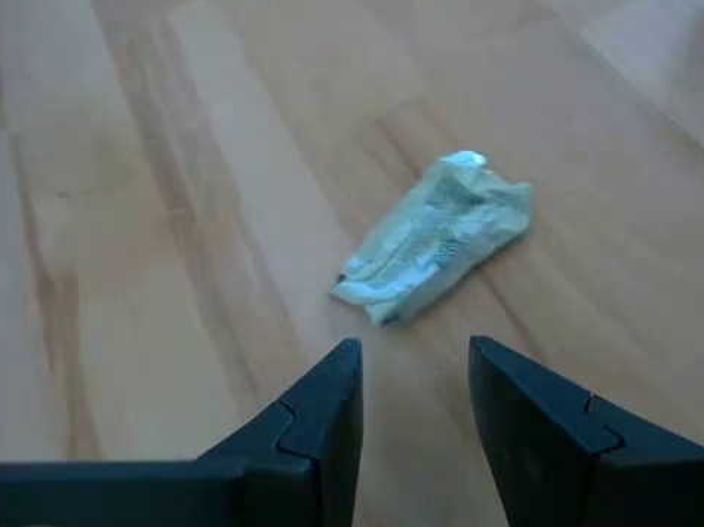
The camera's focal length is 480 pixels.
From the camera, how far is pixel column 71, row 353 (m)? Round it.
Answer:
0.14 meters.
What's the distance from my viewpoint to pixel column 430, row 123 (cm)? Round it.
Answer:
15 centimeters.
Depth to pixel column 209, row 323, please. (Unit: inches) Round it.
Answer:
5 inches.
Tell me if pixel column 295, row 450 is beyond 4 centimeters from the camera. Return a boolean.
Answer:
True
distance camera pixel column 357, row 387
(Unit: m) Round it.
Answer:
0.09 meters.
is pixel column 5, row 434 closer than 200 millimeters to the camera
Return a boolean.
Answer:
True
